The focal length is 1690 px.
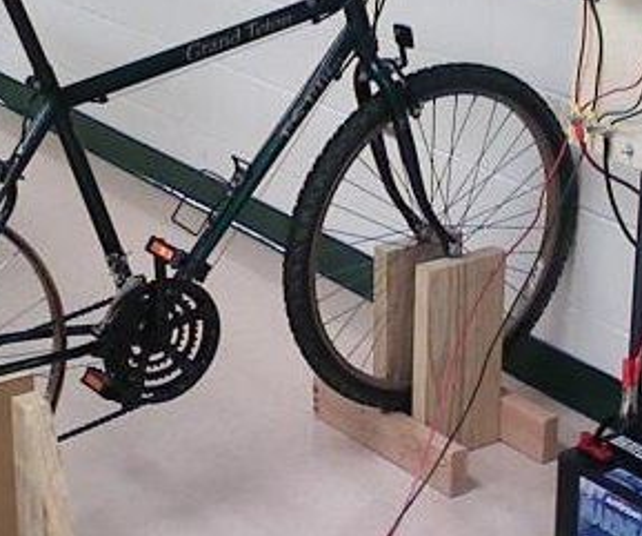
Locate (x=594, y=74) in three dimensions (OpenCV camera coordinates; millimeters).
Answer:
(424, -300, 2618)

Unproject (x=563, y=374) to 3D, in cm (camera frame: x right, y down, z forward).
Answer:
(48, 21, 336)

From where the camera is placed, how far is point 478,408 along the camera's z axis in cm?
317

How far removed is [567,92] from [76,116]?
2.03 m

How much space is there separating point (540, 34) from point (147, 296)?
0.93 m

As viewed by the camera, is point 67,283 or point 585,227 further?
point 67,283

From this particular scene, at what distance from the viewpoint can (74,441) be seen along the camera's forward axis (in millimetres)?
3197

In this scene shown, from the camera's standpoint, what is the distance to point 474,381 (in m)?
3.15

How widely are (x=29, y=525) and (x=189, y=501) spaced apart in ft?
1.91

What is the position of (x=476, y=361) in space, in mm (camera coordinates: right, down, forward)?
(288, 172, 3142)

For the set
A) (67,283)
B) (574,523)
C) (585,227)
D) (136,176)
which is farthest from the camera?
(136,176)

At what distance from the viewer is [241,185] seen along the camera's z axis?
2968 mm

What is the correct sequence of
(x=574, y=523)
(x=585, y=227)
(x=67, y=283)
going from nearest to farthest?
(x=574, y=523)
(x=585, y=227)
(x=67, y=283)

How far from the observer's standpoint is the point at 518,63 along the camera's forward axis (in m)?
3.28

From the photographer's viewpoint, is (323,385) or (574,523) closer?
(574,523)

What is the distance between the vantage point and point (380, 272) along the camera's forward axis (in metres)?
3.16

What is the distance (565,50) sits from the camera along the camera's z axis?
10.3 feet

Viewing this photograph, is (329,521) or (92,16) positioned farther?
(92,16)

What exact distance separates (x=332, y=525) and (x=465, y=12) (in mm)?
1090

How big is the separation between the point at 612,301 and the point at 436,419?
0.40 meters

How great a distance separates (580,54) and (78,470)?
1.19 meters

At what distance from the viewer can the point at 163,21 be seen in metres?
4.37

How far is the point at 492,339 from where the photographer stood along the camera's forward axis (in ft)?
10.4
